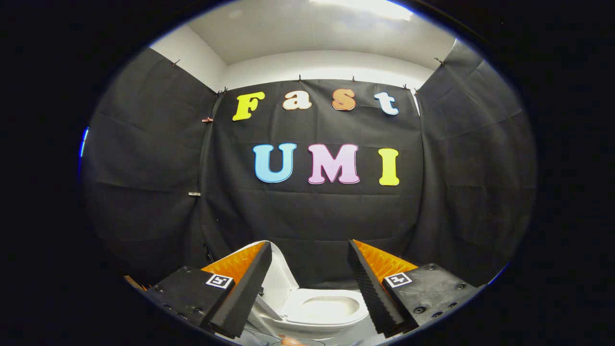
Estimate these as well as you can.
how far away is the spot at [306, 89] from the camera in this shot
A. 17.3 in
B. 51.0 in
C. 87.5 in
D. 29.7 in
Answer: B
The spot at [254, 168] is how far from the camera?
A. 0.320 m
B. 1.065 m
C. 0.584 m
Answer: B
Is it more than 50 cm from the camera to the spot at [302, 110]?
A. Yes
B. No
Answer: A
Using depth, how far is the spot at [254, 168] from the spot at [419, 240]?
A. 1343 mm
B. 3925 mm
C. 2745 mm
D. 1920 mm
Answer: A
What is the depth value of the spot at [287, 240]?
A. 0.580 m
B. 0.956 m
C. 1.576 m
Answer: B
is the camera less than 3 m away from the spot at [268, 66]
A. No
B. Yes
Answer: B
